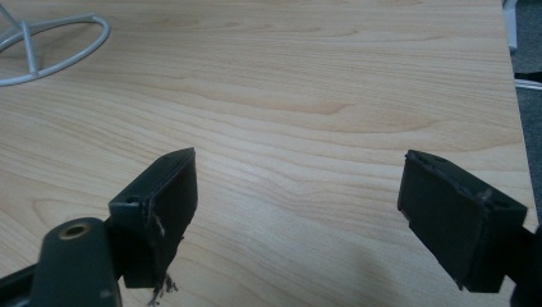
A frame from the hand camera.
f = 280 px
Query: Measure how much further back the point at x=495, y=105 is relative to the point at x=232, y=242. Measure in centimetres. Roughly is fine.
Result: Roughly 3 centimeters.
Query: Where along the depth axis is the point at x=26, y=134, counting from the camera, in centimetres? Roughly is fine.
Result: Roughly 21 centimeters.
Query: camera to the point at x=253, y=239 distance pls
Measure in centimetres. Roughly is fine.
Result: Roughly 13 centimeters.
